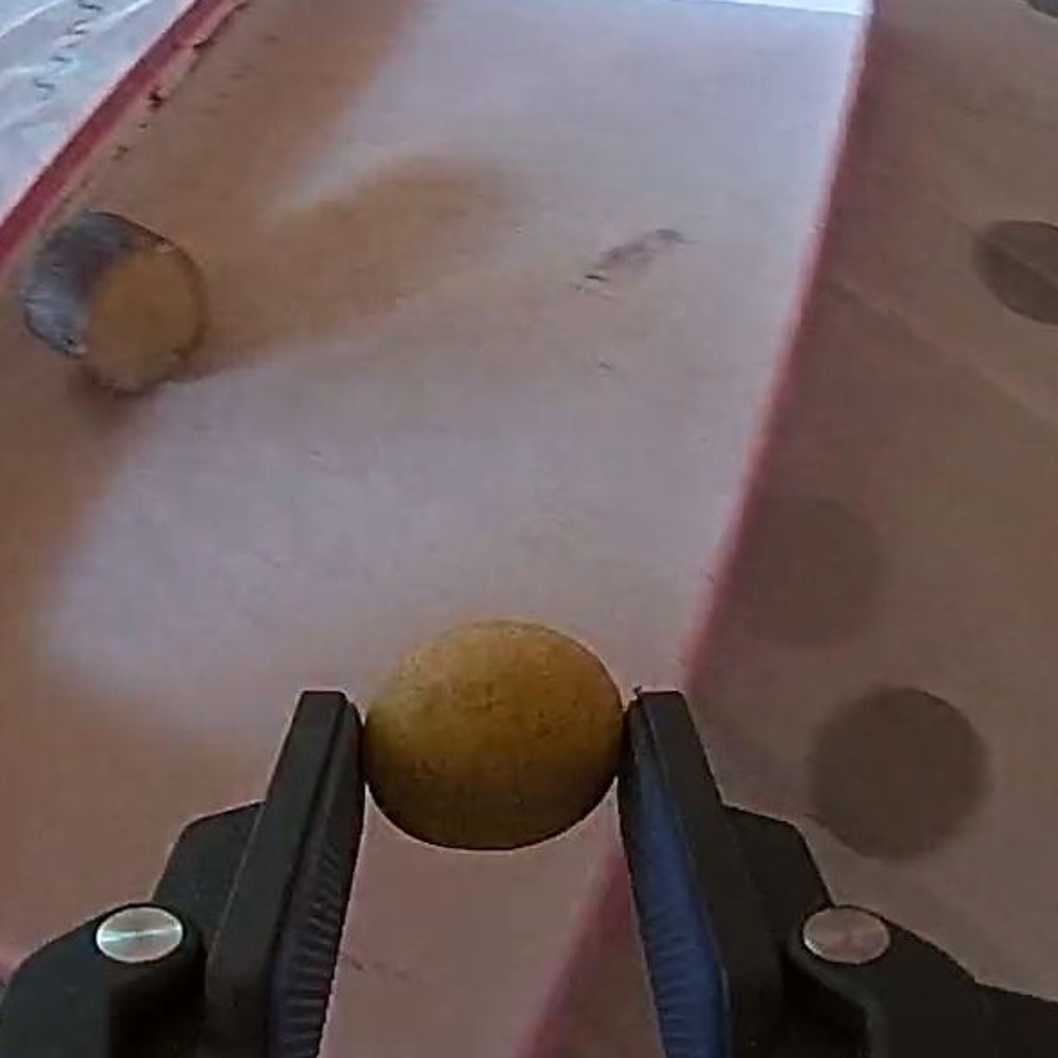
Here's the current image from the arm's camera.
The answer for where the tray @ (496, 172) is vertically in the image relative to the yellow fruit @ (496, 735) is up.
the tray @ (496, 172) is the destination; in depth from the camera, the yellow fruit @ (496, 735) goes farther
